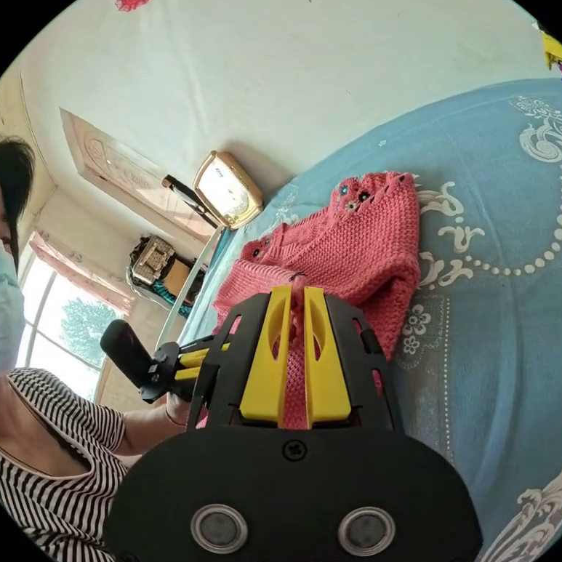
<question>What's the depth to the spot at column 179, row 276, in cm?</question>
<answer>235.4 cm or so.</answer>
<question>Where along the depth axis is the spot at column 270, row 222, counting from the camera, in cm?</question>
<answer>Estimated at 73.3 cm.</answer>
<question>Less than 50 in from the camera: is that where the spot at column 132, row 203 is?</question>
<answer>Nope</answer>
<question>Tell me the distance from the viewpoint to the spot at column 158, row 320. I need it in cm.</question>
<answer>It's roughly 270.2 cm from the lens.</answer>
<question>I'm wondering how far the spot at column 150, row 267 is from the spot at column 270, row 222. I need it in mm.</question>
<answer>Roughly 1918 mm in a straight line.</answer>
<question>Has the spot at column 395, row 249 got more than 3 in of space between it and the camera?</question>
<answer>Yep</answer>
